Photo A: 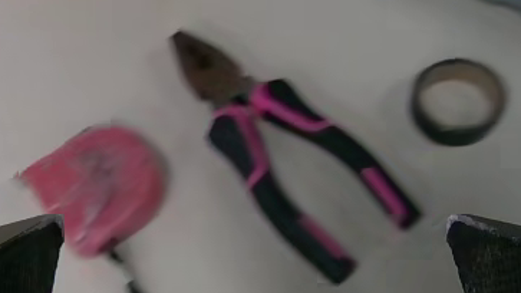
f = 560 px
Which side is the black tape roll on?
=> right
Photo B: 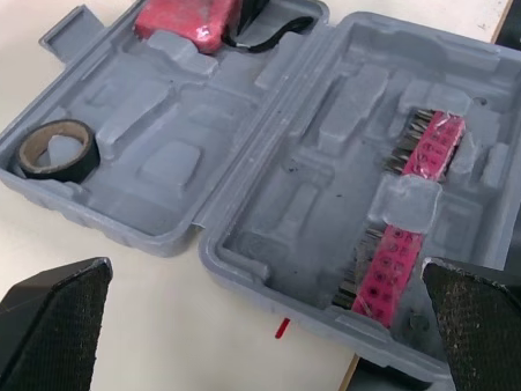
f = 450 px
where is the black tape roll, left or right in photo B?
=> left
